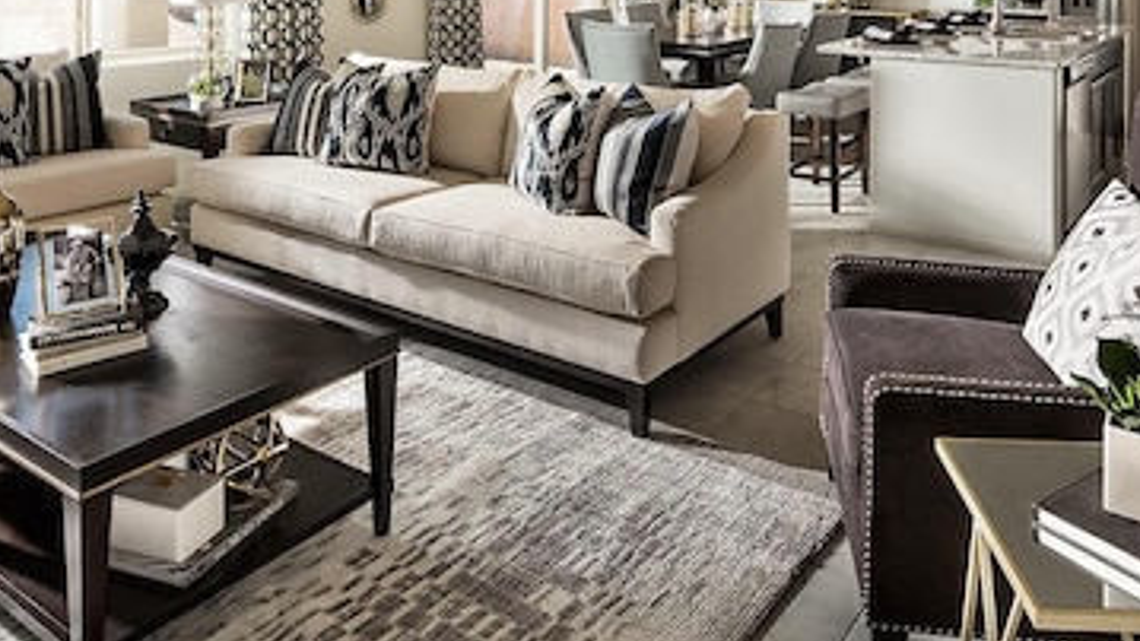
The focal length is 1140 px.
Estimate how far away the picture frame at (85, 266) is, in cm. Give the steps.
Opposite edges: (80, 223), (80, 319)
Actual size ≈ 20.7 cm
Size in the image = 319 − 223 = 96 px
Distance from the camera = focal length × actual size ÷ size in the image = 1140 × 20.7 ÷ 96 = 245.8 cm
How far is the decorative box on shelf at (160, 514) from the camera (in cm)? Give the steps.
Opposite edges: (111, 514), (226, 514)
Actual size ≈ 22.1 cm
Size in the image = 226 − 111 = 115 px
Distance from the camera = focal length × actual size ÷ size in the image = 1140 × 22.1 ÷ 115 = 219.1 cm
